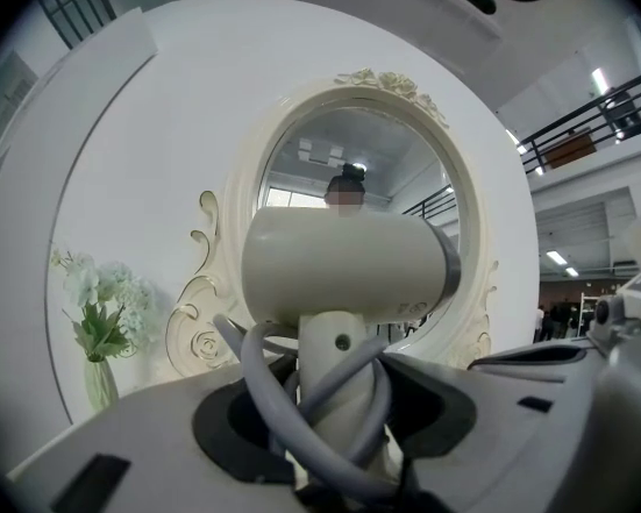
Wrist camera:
(1) need distance pixel (236, 163) to the hair dryer at (342, 264)
Solution: I get 26.7 cm.
(2) Find the depth of pixel (305, 105).
Solution: Maybe 28.9 cm.
(3) How far into the scene is pixel (233, 185), counting from the camera?
Solution: Somewhere near 24.5 cm.
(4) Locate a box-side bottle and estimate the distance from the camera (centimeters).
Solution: I can't tell, because I don't see any box-side bottle.
